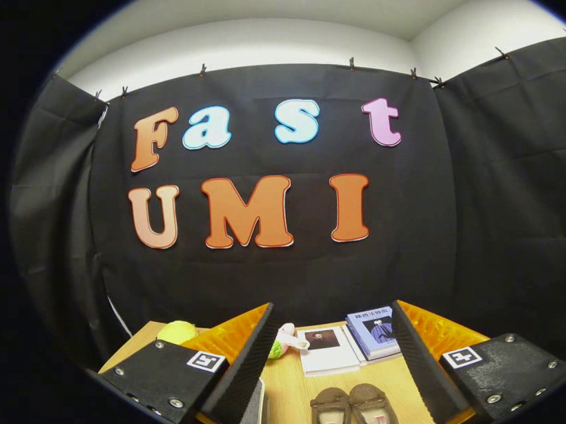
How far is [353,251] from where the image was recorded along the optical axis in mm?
869

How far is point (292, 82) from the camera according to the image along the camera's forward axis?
898 millimetres

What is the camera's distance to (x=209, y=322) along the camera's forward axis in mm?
880

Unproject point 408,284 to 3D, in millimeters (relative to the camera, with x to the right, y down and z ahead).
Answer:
(545, 382, 854)

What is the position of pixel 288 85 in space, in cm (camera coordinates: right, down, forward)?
(-1.1, -66.5, 89.9)

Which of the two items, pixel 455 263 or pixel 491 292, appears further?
pixel 455 263

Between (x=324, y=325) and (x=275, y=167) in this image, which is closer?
(x=324, y=325)

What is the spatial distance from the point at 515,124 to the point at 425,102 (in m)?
0.526

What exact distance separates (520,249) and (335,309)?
82.8 cm

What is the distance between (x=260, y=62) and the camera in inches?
40.85

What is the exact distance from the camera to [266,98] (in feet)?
2.944

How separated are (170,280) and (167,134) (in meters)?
0.746

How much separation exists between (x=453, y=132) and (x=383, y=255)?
0.782 m

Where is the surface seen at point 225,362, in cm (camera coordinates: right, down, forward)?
(-3.0, 7.3, 7.4)

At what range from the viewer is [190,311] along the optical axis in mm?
884

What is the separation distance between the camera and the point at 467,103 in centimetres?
68.0

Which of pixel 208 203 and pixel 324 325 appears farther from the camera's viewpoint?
pixel 208 203

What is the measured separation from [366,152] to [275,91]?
52.3 centimetres

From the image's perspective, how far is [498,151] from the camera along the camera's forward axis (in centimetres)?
57.5

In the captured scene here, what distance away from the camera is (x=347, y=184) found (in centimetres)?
87.5

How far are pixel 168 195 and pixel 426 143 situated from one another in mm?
1202
